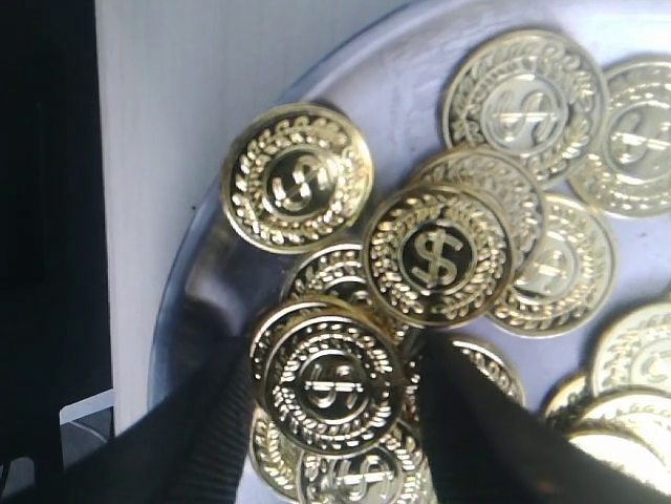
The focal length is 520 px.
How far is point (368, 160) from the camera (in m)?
0.116
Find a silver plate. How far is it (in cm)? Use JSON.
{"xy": [385, 78], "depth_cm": 11.2}
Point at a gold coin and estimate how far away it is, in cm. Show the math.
Location: (297, 172)
Edges: (228, 220), (361, 134)
Size in the image = √((361 - 228)² + (220 - 134)²) = 158 px
True size ≈ 3.5 cm
Depth = focal length × true size / size in the image = 520 × 3.5 / 158 = 11.5 cm
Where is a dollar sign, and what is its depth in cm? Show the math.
Location: (441, 273)
Edges: (428, 288), (442, 228)
Size in the image = √((442 - 428)² + (288 - 228)²) = 62 px
True size ≈ 1.4 cm
Depth = focal length × true size / size in the image = 520 × 1.4 / 62 = 11.7 cm
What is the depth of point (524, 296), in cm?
12.3
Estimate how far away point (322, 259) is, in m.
0.124
